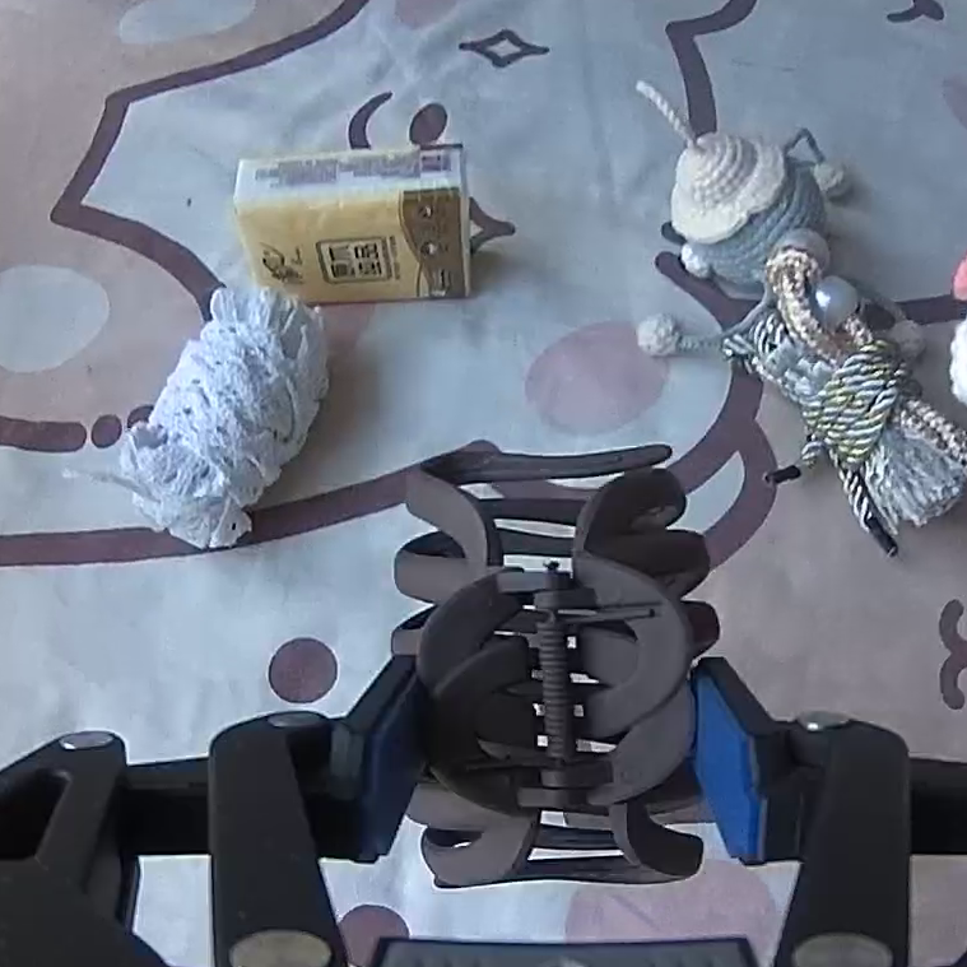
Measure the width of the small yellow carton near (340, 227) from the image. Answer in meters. About 0.073 m across.
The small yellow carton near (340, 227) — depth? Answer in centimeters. Depth: 28.7 cm.
